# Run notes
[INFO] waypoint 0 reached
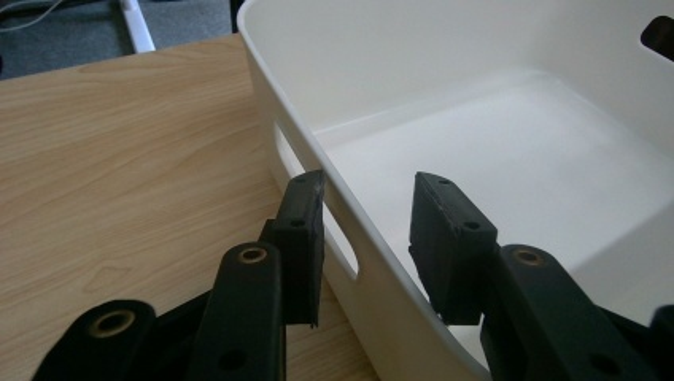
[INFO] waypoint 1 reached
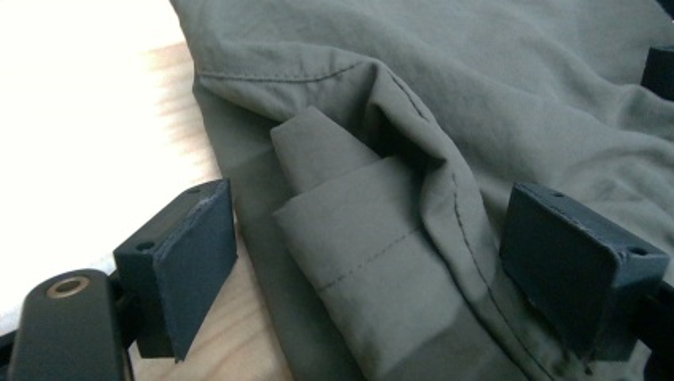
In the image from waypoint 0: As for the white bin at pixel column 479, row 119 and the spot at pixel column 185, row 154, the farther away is the white bin at pixel column 479, row 119.
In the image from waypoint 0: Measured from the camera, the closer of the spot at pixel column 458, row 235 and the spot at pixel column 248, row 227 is the spot at pixel column 458, row 235.
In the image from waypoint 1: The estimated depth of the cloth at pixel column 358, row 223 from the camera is 8.9 centimetres.
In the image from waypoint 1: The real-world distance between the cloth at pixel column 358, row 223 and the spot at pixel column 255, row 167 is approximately 3.6 centimetres.
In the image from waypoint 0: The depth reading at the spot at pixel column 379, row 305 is 10.1 centimetres.
